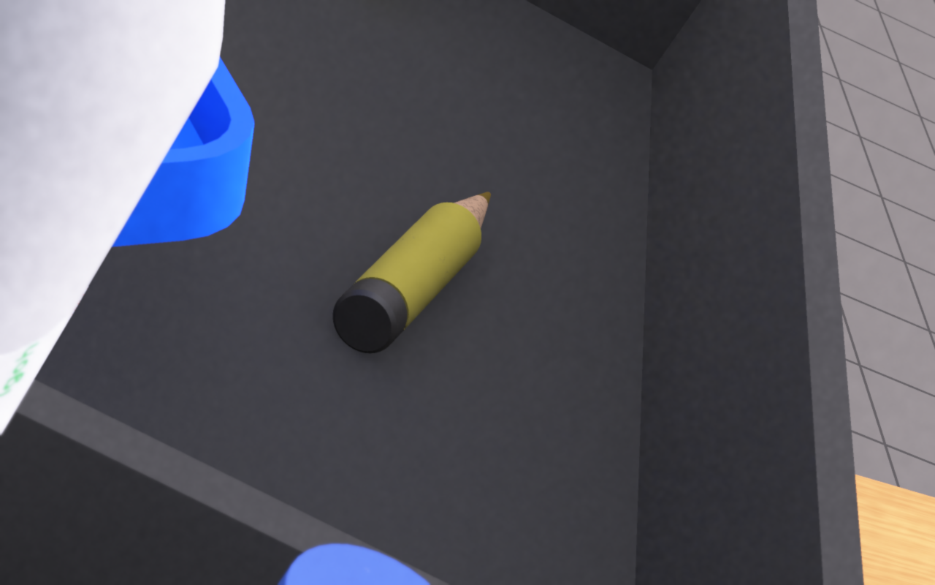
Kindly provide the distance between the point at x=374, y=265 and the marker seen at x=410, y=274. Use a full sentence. The real-world distance between the point at x=374, y=265 and the marker seen at x=410, y=274 is approximately 0.9 cm.
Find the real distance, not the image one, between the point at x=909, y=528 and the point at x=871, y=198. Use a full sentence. Measured point to point, the point at x=909, y=528 and the point at x=871, y=198 are 20.7 cm apart.
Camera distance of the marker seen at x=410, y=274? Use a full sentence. Measured from the camera, the marker seen at x=410, y=274 is 62.8 cm away.
